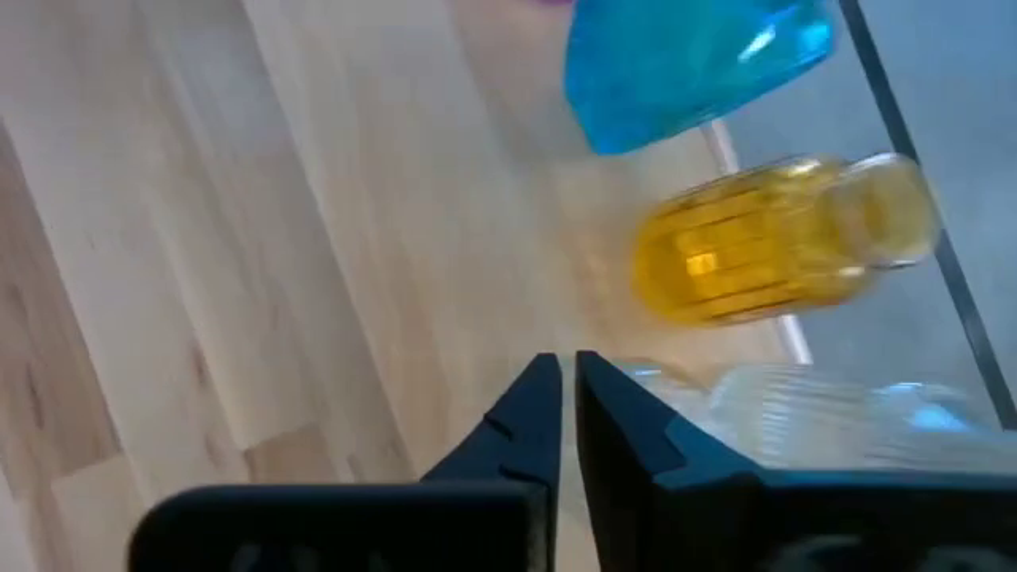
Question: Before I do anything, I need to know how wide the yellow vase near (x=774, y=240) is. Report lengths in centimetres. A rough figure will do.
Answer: 5 centimetres

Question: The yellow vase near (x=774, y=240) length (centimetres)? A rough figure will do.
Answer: 11 centimetres

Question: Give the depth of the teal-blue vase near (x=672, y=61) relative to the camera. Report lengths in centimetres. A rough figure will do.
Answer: 17 centimetres

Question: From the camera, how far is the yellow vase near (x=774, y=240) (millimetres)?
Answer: 175 millimetres

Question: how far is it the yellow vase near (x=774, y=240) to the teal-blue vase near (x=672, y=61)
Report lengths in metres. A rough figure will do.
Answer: 0.07 metres

